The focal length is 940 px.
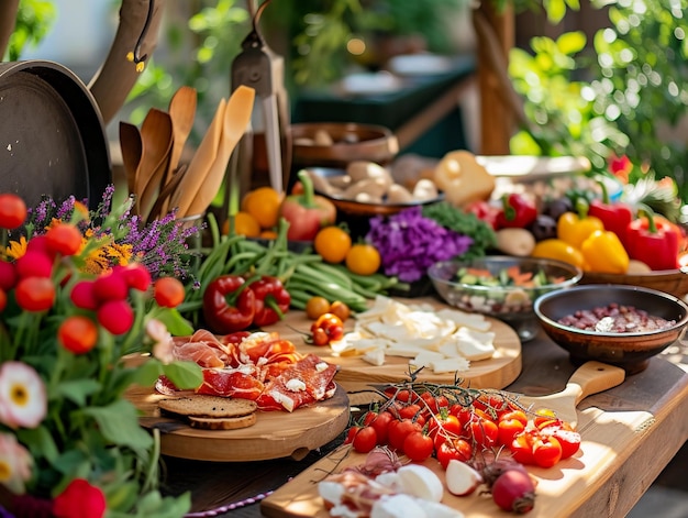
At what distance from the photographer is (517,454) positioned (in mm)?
1726

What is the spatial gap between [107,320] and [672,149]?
336cm

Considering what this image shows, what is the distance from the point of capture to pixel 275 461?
1.82 metres

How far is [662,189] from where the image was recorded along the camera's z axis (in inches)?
128

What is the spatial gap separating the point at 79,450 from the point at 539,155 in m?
3.47

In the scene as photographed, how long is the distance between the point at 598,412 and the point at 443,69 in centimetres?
629

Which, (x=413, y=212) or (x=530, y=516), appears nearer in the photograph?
(x=530, y=516)

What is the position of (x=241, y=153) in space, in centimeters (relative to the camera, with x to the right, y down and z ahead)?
(-33, -34, 300)

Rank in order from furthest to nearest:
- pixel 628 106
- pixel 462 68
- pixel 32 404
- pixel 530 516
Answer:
pixel 462 68 → pixel 628 106 → pixel 530 516 → pixel 32 404

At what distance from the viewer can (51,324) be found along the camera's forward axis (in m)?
1.33

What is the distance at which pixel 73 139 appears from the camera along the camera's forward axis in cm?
218

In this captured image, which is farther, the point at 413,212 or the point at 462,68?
the point at 462,68

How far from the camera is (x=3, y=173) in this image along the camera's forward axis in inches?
75.0

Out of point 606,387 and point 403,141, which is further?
point 403,141

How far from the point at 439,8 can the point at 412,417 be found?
7001mm

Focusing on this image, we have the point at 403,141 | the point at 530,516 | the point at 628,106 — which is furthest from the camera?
the point at 403,141

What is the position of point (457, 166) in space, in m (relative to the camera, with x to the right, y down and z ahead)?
(0.39, -0.31, 3.20)

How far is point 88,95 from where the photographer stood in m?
2.10

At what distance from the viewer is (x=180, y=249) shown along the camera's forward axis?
203cm

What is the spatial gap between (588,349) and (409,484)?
0.84 metres

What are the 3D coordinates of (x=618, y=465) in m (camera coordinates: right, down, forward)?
(0.53, 0.40, 1.81)

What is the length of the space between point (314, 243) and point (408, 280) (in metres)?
0.31

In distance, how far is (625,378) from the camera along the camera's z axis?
2.27m
